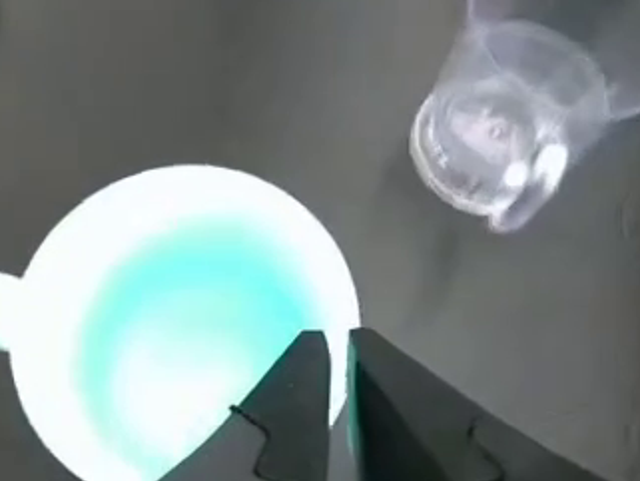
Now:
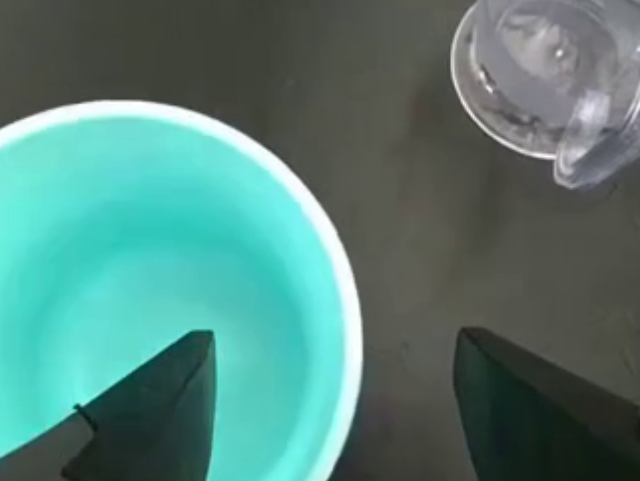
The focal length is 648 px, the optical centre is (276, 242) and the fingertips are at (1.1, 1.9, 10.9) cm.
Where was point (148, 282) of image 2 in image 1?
[192, 309]
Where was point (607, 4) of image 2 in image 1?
[527, 99]
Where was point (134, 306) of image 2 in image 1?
[180, 329]
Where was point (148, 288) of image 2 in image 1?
[193, 313]
